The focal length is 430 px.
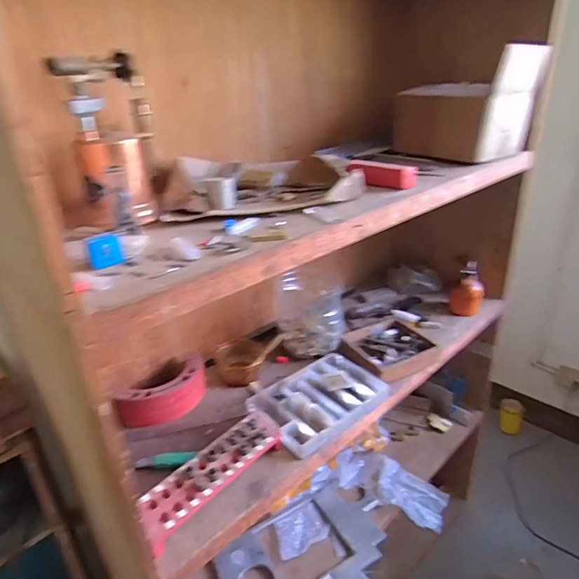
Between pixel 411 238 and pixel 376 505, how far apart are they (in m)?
0.85

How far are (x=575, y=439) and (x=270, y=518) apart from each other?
1.61m

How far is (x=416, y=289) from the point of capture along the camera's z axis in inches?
54.45

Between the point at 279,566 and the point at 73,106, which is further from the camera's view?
the point at 279,566

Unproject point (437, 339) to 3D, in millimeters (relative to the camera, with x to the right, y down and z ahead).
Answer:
(429, 146, 1263)

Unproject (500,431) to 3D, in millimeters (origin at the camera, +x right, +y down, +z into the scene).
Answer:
(1006, 678, 2073)

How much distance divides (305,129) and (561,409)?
180.3 cm

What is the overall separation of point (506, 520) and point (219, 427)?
1.48m

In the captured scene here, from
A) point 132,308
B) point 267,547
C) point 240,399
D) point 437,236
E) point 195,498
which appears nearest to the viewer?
point 132,308

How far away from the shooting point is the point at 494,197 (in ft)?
4.06

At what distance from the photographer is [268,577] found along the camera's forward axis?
1060mm

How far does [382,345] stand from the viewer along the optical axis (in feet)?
3.61

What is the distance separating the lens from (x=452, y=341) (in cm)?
121.1

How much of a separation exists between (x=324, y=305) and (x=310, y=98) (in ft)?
1.80

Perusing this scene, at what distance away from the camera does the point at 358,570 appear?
3.527ft

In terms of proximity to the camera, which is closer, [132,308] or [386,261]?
[132,308]

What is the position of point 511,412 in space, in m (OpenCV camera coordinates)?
(1.071, 0.594, 2.095)

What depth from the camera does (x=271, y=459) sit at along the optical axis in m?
0.81

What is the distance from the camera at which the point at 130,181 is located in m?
0.71

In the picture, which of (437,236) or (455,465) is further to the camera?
(455,465)

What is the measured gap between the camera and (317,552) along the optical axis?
1.12 meters

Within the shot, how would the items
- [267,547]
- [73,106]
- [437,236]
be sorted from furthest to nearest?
[437,236] → [267,547] → [73,106]

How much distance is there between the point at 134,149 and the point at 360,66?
0.70 metres
